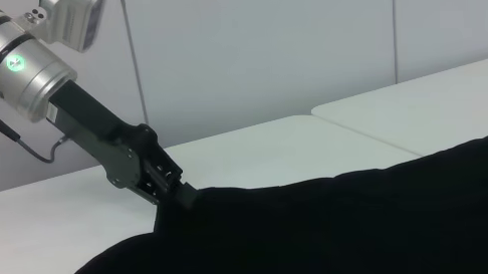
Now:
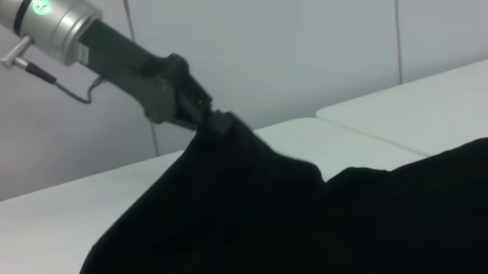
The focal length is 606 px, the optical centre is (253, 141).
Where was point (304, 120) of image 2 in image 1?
[300, 118]
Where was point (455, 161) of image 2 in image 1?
[450, 161]
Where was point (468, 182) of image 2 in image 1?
[462, 182]
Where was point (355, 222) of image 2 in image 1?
[348, 221]
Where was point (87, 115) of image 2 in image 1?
hidden
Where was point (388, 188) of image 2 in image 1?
[382, 187]
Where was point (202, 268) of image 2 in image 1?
[192, 265]
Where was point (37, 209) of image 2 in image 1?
[28, 203]
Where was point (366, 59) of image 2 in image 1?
[363, 57]
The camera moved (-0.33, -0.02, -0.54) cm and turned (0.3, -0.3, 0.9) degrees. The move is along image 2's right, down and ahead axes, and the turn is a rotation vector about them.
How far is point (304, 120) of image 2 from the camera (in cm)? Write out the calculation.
Match in image 1: (300, 118)
Lens distortion: small
With the camera's turn undone = (300, 118) rotated by (-0.3, 0.3, -0.9) degrees = (303, 120)
Shift in x = 303 - 304 = -1 px, too small to triangulate
Depth by eye ~ 82.9 cm
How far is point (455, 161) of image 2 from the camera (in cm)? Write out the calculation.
Match in image 1: (450, 161)
Lens distortion: small
With the camera's turn undone = (450, 161) rotated by (-0.3, 0.3, -0.9) degrees = (454, 161)
Shift in x = 454 - 455 = -1 px, too small to triangulate
Depth by eye ~ 61.3 cm
